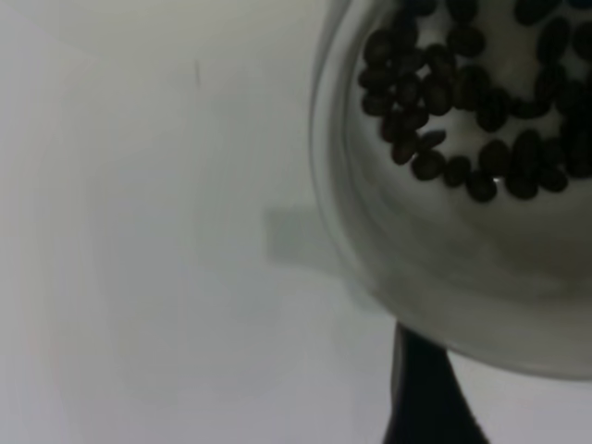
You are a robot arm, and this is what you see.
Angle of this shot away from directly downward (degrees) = 25
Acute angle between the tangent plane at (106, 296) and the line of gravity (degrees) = 90
